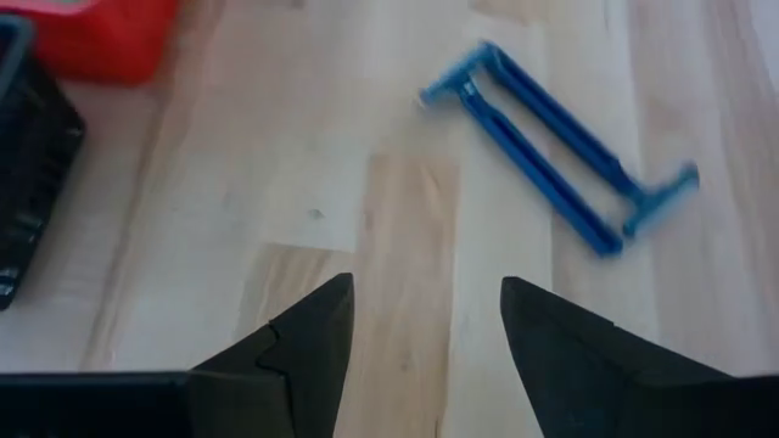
would 4.9 centimetres of forward travel leave the gripper short of the red basket at x=101, y=35
=> Yes.
Is the fingertip distance to the blue basket at x=41, y=123 shorter than 36 centimetres?
=> Yes.
Compared with the jaws, is the red basket at x=101, y=35 on the left or the right?
=> Left.
